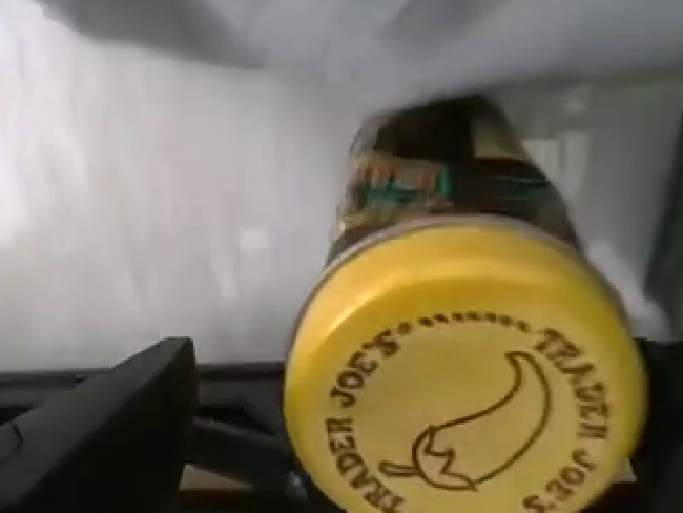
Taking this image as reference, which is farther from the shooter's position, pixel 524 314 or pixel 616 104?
pixel 616 104

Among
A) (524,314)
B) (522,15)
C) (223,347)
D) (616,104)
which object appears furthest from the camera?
(223,347)

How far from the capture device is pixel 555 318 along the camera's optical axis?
0.080 m

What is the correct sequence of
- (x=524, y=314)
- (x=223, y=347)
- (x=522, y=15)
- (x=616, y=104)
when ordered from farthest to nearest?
(x=223, y=347), (x=616, y=104), (x=522, y=15), (x=524, y=314)

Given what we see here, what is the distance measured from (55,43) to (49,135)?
0.086ft

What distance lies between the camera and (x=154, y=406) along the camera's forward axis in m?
0.087

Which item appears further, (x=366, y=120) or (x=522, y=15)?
(x=366, y=120)

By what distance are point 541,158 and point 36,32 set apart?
139mm

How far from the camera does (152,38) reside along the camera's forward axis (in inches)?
6.44

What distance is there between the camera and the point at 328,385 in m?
0.086

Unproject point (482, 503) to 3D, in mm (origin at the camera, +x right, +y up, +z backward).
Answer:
(19, -34, -93)

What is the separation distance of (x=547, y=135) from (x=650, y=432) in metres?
0.105

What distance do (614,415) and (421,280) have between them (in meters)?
0.031

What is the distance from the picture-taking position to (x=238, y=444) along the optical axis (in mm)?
194

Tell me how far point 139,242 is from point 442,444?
140 mm

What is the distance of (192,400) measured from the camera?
0.352ft

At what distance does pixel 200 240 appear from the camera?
202mm

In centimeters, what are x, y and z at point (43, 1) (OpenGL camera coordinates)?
(-6.8, 5.8, -15.5)

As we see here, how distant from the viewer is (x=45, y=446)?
0.222 ft

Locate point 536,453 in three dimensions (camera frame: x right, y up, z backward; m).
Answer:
(0.026, -0.026, -0.088)

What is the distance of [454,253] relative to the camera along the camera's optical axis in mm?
82

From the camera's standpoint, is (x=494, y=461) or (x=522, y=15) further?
(x=522, y=15)

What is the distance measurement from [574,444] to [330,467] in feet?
0.106
